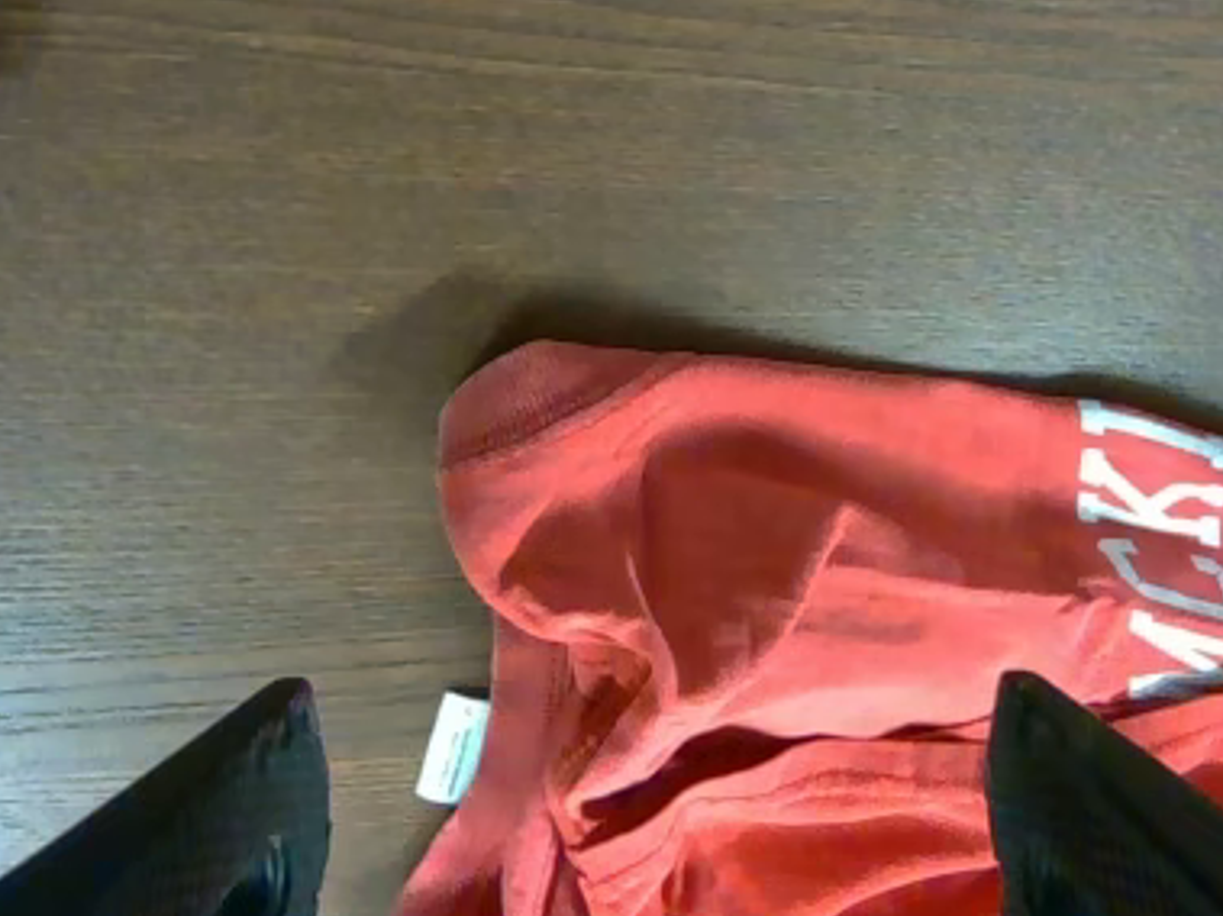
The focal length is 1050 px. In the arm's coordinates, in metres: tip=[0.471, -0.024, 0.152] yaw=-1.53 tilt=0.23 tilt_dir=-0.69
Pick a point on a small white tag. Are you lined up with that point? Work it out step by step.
Small white tag: at (463, 714)
Spot straight below the gripper: (557, 315)
Gap right in the picture ≈ -0.026 m
Gap up in the picture ≈ -0.107 m
Picture right, in the arm's axes = (cos(yaw), sin(yaw)) = (cos(-1.53), sin(-1.53)) = (0.041, -0.999)
Picture up, in the arm's axes = (-sin(yaw), cos(yaw)) = (0.999, 0.041)
Move = gap right × picture right + gap up × picture up = -0.026 × (0.041, -0.999) + (-0.107) × (0.999, 0.041) = (-0.108, 0.022) m
Target = tip + move = (0.471, -0.024) + (-0.108, 0.022) = (0.363, -0.002) m
Distance to move = √((-0.108)² + 0.022²) = 0.110 m
Lined up (within 0.02 m)? 0.110 ≥ 0.02, so no
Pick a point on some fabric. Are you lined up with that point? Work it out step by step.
Fabric: at (779, 546)
Spot straight below the gripper: (557, 315)
Gap right in the picture ≈ 0.049 m
Gap up in the picture ≈ -0.049 m
Picture right, in the arm's axes = (cos(yaw), sin(yaw)) = (cos(-1.53), sin(-1.53)) = (0.041, -0.999)
Picture up, in the arm's axes = (-sin(yaw), cos(yaw)) = (0.999, 0.041)
Move = gap right × picture right + gap up × picture up = 0.049 × (0.041, -0.999) + (-0.049) × (0.999, 0.041) = (-0.047, -0.051) m
Target = tip + move = (0.471, -0.024) + (-0.047, -0.051) = (0.424, -0.075) m
Distance to move = √((-0.047)² + (-0.051)²) = 0.069 m
Lined up (within 0.02 m)? 0.069 ≥ 0.02, so no
